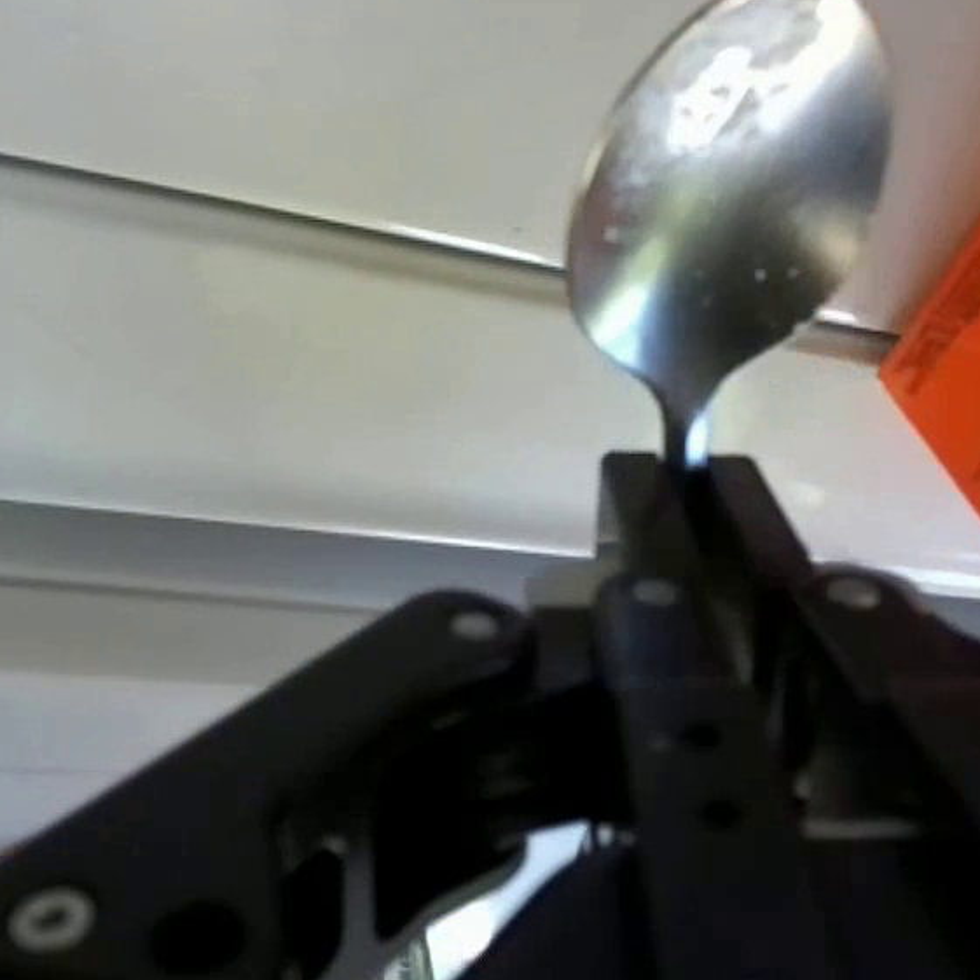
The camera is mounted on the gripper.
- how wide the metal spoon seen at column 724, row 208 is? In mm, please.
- 49mm.
